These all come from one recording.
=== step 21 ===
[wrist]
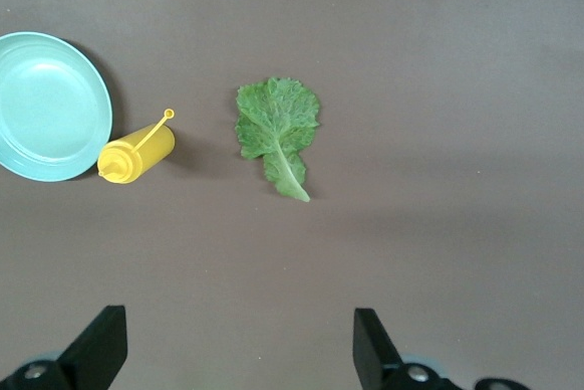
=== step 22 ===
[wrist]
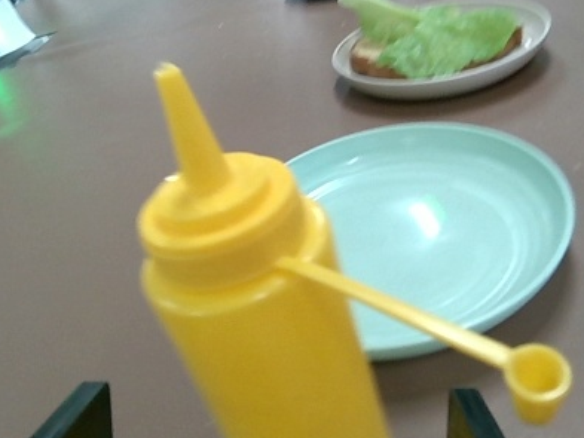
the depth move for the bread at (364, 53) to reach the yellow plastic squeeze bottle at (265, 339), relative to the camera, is closer
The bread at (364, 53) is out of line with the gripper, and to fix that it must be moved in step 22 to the left.
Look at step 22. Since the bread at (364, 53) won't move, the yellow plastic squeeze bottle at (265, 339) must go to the right in the image to meet it.
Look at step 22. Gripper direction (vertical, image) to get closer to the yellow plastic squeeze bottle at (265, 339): up.
